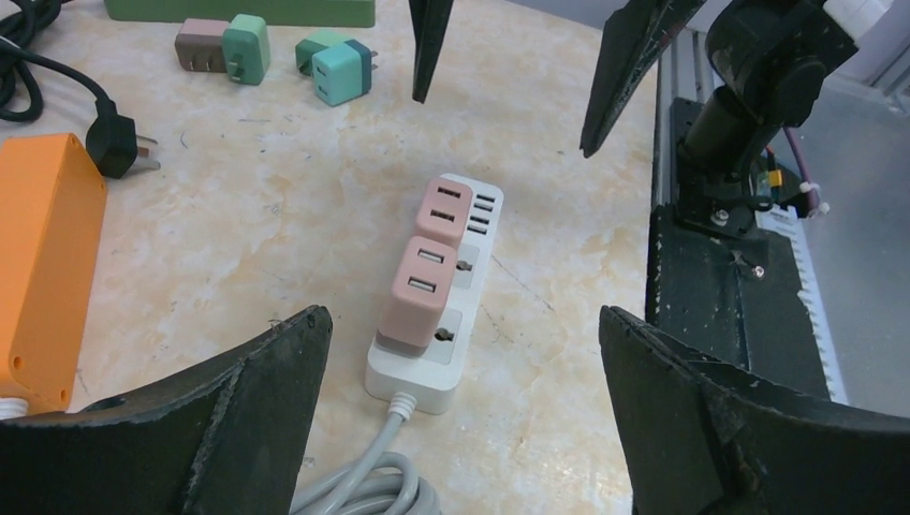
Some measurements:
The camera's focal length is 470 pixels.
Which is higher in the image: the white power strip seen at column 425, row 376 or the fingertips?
The fingertips are higher in the image.
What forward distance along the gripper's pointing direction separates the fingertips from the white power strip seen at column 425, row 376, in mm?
To be level with the white power strip seen at column 425, row 376, the gripper must still advance 22 mm.
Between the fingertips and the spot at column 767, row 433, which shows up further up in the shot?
In the shot, the fingertips appear further up.
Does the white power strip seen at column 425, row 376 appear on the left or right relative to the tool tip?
To line up with the white power strip seen at column 425, row 376, the gripper must shift left.
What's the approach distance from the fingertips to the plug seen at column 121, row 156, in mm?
Looking down the gripper's axis, the fingertips are behind the plug seen at column 121, row 156 by 159 mm.
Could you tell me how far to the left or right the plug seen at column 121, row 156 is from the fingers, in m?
The side-to-side move that centers the gripper on the plug seen at column 121, row 156 is 0.221 m left.
